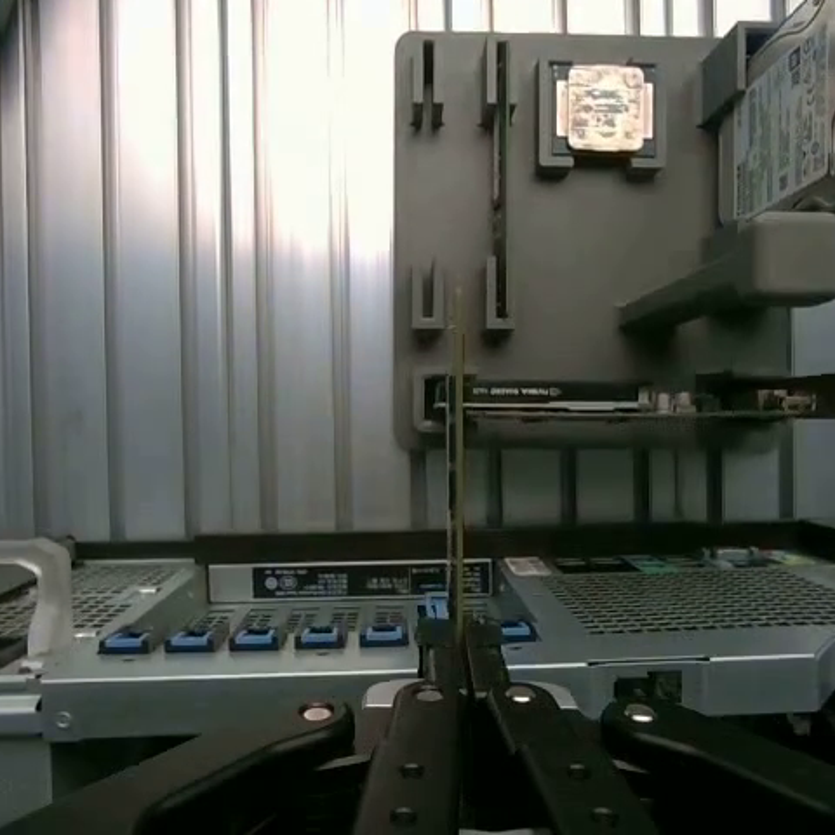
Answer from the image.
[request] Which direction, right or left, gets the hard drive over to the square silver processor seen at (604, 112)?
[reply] left
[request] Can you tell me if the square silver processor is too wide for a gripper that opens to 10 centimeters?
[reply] no
